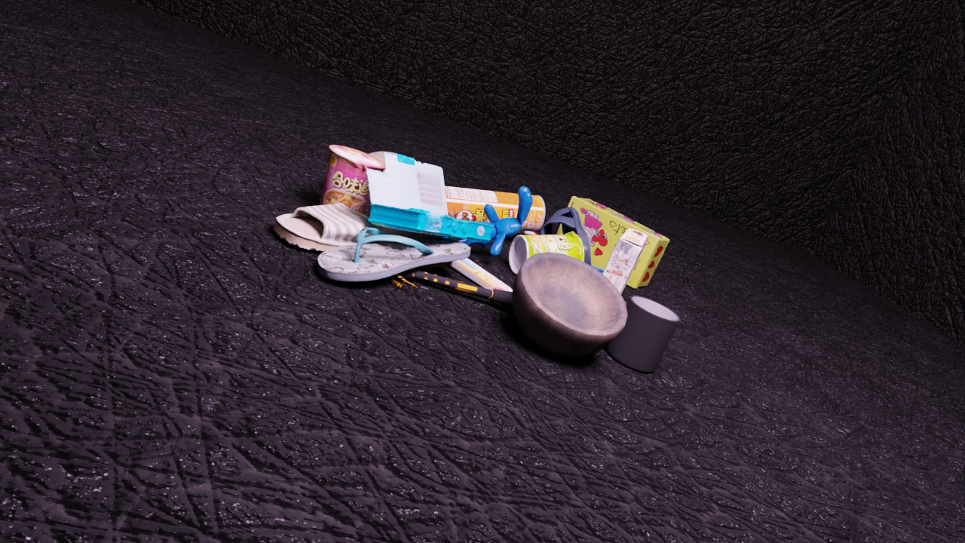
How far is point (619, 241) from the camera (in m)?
1.456
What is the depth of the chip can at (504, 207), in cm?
136.3
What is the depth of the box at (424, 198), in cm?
107.4
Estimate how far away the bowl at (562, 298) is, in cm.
95.8
